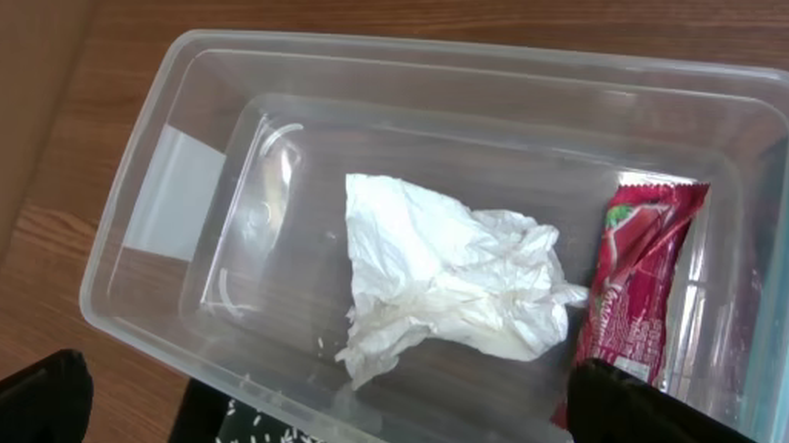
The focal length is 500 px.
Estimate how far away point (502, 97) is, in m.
0.262
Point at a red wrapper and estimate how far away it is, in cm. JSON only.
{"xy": [649, 209], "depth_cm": 25.6}
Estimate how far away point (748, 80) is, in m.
0.181
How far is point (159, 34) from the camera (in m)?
0.482
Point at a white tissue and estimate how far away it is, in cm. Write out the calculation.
Pixel: (459, 282)
Endpoints: (352, 281), (586, 295)
Apparent span = sqrt((586 - 352)**2 + (295 - 281)**2) = 234 px
True span ~ 12.2 cm
Depth = focal length * true span / apparent span = 500 * 12.2 / 234 = 26.1 cm
